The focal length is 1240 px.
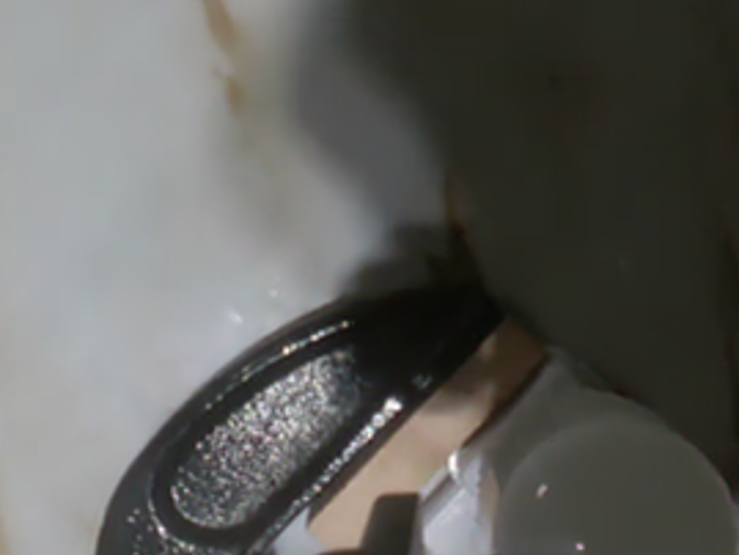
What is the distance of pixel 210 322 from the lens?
1.135 ft

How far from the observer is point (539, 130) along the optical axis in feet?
1.122

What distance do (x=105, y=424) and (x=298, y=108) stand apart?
0.330 feet

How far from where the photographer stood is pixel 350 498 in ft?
1.066

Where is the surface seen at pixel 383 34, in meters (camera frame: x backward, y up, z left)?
(-0.343, 0.068, -0.004)

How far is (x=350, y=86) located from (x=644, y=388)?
11.7 centimetres

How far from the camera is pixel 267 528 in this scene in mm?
334

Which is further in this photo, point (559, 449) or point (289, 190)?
point (289, 190)

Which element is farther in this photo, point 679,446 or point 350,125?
point 350,125

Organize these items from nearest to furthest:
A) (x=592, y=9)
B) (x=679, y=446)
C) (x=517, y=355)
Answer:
1. (x=679, y=446)
2. (x=517, y=355)
3. (x=592, y=9)

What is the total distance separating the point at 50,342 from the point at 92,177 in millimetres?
46

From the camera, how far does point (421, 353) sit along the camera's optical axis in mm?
329

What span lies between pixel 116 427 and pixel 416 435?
3.30 inches

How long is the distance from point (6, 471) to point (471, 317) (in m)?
0.132

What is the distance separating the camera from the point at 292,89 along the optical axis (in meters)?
0.344

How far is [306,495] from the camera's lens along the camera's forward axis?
333mm

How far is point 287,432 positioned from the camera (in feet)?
1.089

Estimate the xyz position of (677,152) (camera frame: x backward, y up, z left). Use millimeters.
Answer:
(-340, 35, -86)

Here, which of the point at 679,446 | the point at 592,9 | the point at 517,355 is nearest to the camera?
the point at 679,446

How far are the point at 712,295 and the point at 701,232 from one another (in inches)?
0.70

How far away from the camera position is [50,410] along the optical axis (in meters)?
0.348

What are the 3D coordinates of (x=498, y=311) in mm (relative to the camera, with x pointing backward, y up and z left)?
(-325, -9, -34)
